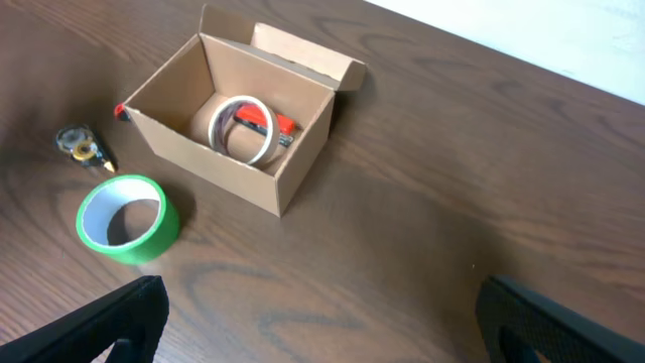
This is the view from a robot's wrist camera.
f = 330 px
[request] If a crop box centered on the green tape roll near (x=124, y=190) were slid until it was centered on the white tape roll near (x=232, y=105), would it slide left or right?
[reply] right
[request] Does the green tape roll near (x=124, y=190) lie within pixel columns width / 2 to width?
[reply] no
